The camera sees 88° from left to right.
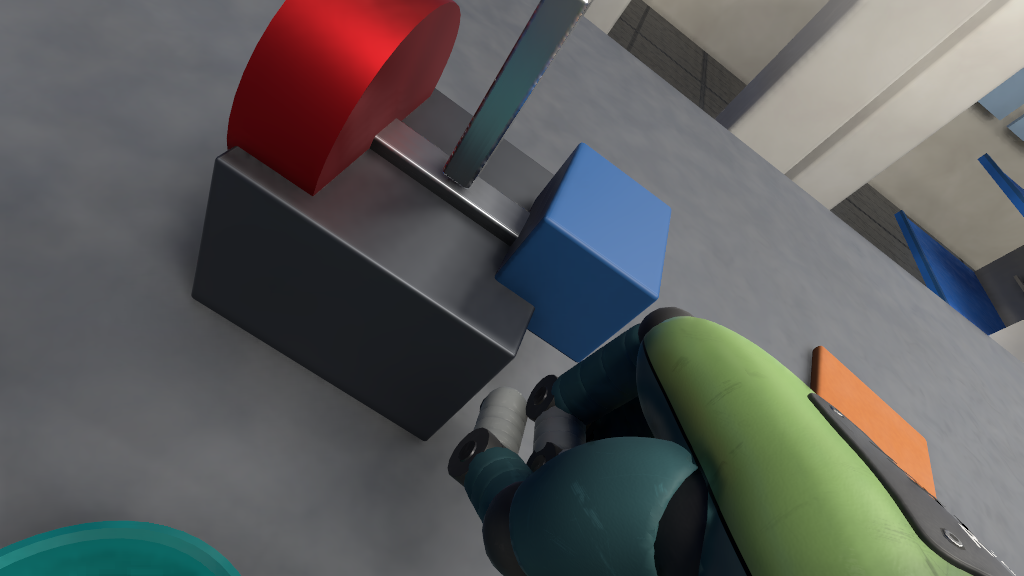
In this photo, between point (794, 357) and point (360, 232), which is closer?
point (360, 232)

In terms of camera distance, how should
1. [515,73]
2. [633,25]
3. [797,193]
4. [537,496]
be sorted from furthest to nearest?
[633,25] > [797,193] > [515,73] > [537,496]

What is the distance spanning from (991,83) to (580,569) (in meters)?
2.962

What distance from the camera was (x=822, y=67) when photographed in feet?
5.294

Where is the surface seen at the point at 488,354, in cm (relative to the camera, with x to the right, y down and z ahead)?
(-0.9, 2.6, 20.8)

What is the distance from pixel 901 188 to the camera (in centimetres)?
460.7

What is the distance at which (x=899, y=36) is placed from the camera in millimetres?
1512

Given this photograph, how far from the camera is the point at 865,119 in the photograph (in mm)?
2389

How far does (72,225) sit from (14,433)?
0.096 metres

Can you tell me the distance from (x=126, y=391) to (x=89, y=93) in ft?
0.571

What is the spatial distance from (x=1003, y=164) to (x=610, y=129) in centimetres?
536.9

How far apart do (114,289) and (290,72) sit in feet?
0.442

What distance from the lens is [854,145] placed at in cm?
245.6

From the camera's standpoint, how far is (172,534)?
0.132 m

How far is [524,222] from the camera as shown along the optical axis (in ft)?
0.803

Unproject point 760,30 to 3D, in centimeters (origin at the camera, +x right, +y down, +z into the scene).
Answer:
(195.5, -202.6, 419.9)

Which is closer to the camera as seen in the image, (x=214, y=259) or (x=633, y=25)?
(x=214, y=259)

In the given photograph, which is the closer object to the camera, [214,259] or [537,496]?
[537,496]

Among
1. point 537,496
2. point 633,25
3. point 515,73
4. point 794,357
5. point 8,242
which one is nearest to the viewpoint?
point 537,496

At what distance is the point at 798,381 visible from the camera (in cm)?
11.3

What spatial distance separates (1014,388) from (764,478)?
1.013m

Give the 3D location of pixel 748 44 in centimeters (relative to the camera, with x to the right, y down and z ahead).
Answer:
(189.8, -195.4, 428.2)

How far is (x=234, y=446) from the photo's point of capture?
220mm
